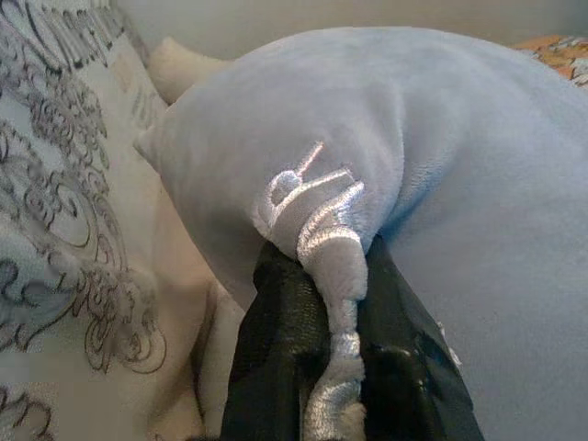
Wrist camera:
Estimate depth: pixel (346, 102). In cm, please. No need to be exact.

12 centimetres

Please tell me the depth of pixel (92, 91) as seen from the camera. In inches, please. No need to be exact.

16 inches

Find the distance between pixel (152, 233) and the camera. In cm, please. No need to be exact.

40 centimetres

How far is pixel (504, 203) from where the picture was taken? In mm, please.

110 millimetres

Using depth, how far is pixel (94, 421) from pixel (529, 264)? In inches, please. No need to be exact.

7 inches

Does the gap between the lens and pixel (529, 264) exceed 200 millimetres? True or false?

false

